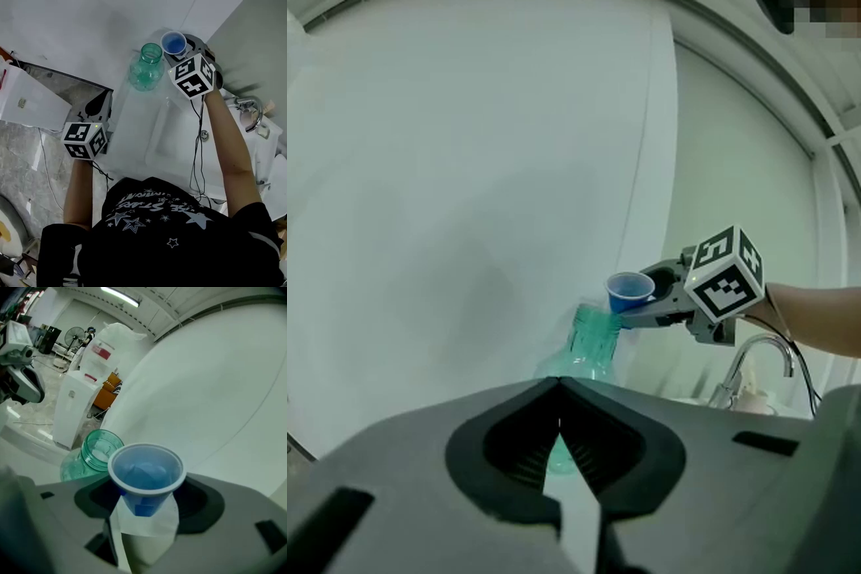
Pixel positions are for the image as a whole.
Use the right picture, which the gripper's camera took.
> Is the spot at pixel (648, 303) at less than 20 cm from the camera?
no
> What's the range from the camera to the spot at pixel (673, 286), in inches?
10.2 in
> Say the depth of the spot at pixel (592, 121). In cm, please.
36.6 cm
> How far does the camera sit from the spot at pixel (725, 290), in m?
0.178 m
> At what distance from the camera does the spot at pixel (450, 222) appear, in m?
0.328 m
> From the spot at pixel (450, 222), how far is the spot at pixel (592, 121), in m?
0.378 m
